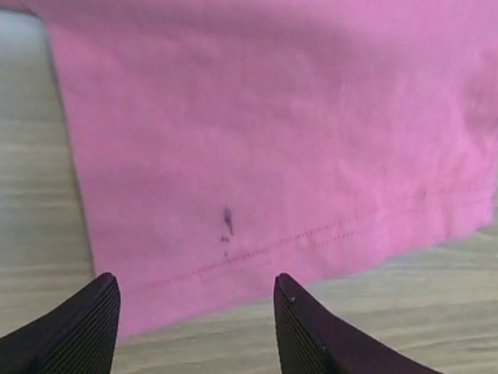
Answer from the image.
Is the pink cloth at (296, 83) further left than the gripper is? No.
Camera-to-pink cloth range? Don't use digits. Twenty centimetres.
